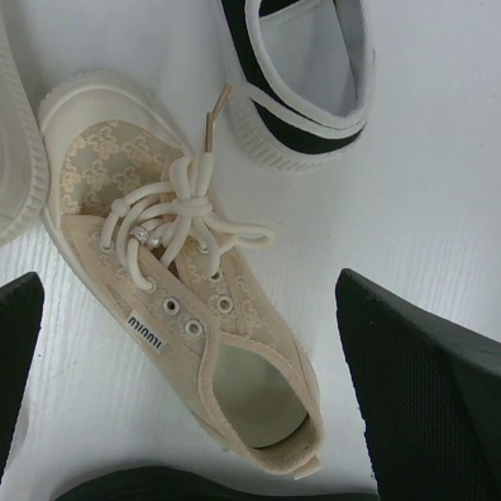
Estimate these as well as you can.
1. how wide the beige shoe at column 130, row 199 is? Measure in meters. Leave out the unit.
0.088
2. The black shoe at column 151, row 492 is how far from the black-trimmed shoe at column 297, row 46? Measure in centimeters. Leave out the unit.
28.5
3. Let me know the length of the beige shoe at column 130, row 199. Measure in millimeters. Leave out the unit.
226
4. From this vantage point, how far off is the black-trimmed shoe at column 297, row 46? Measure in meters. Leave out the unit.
0.296
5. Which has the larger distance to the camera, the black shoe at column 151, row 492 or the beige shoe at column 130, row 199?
black shoe
